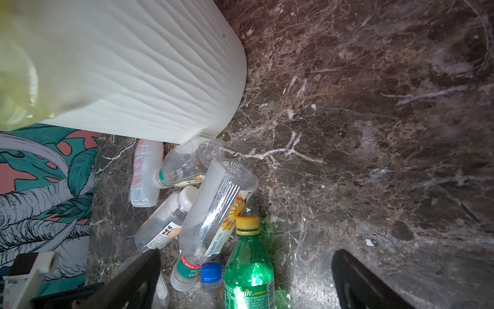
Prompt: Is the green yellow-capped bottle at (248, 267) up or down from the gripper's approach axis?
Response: Down.

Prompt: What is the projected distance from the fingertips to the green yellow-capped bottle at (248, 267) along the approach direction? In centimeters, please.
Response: 6.5 centimeters.

